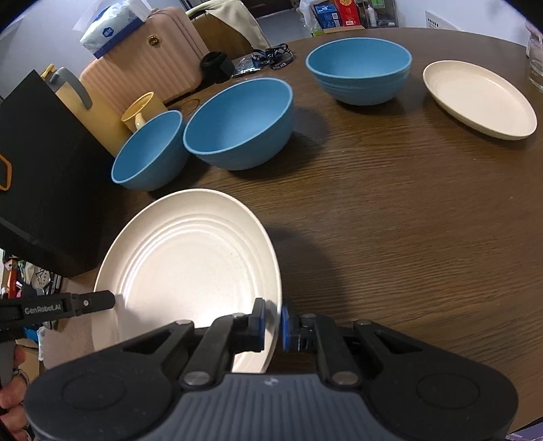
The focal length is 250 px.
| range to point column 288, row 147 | 32.2 centimeters |
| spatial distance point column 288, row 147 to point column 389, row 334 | 29.4 centimeters |
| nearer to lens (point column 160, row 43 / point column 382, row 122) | point column 382, row 122 |
